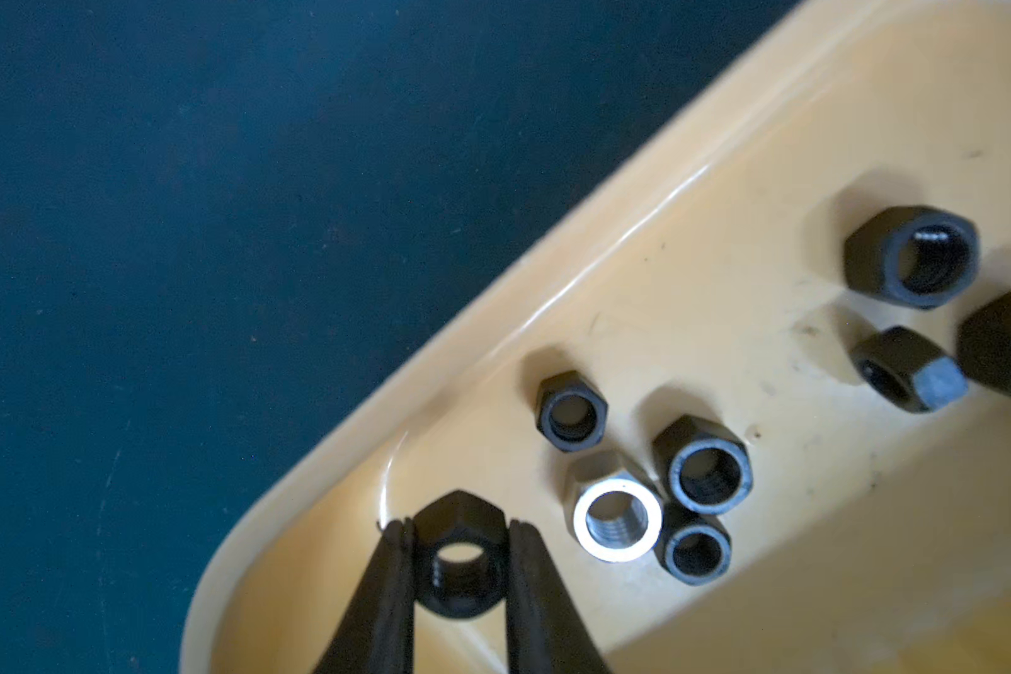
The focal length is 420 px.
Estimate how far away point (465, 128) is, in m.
0.115
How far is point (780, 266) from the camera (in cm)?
11.0
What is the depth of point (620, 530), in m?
0.120
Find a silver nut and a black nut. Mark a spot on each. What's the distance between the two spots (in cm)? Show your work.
Silver nut: at (614, 510), depth ≈ 12.2 cm
Black nut: at (912, 252), depth ≈ 10.4 cm
Gap in the image plane ≈ 9.5 cm
Depth gap = 12.2 − 10.4 = 1.8 cm
Distance = √(gap in the image plane² + depth gap²) = √(9.5² + 1.8²) = 9.7 cm
